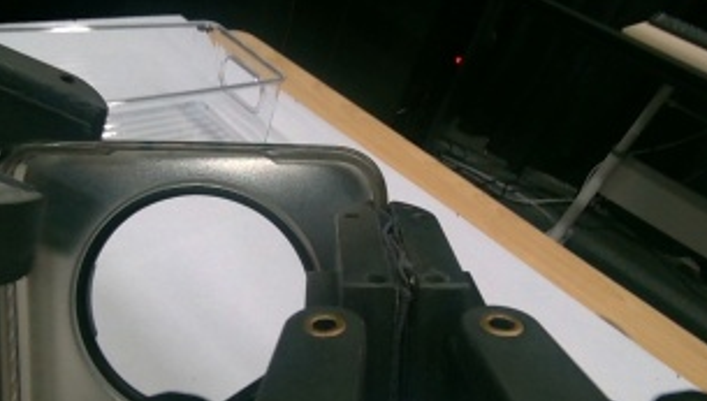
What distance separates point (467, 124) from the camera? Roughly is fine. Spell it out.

Seven feet

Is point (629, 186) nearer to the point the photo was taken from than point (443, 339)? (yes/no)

No

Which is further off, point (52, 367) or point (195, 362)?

Point (195, 362)

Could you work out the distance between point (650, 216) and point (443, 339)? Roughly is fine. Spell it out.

Six feet

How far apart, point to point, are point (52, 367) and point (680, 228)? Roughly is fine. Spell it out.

Six feet

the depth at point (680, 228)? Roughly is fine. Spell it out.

Five feet

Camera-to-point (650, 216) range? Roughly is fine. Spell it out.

Five feet

